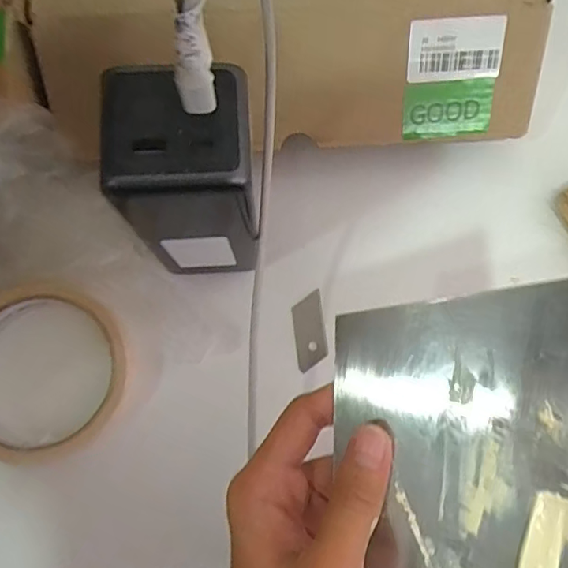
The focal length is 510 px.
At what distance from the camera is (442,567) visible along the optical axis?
19.3 centimetres

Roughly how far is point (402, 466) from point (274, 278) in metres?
0.129

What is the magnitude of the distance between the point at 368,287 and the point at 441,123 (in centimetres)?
10.2

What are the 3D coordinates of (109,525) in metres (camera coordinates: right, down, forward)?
(-0.109, 0.151, 0.319)

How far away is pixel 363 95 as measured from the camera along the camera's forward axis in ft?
0.910

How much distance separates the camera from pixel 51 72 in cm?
26.5

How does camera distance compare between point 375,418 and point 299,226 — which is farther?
point 299,226

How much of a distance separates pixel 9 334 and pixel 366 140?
227mm

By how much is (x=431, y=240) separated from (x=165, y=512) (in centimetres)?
25.6

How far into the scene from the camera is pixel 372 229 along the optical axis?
30.9 cm

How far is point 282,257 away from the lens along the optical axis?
29.6cm

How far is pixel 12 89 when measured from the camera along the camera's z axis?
247 mm

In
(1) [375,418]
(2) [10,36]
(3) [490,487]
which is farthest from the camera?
(2) [10,36]

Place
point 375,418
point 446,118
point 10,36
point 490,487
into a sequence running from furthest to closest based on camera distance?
point 446,118
point 10,36
point 375,418
point 490,487

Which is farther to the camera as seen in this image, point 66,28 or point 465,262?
point 465,262

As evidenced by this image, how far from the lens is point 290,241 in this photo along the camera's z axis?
297mm

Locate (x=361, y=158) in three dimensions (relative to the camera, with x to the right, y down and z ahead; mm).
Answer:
(46, -75, 306)

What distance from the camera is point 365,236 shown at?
308mm

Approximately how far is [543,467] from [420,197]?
178mm

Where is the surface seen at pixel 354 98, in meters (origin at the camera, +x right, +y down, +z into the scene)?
(0.038, -0.101, 0.278)

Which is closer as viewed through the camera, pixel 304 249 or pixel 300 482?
pixel 300 482

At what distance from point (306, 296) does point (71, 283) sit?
0.132 meters

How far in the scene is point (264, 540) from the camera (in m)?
0.194
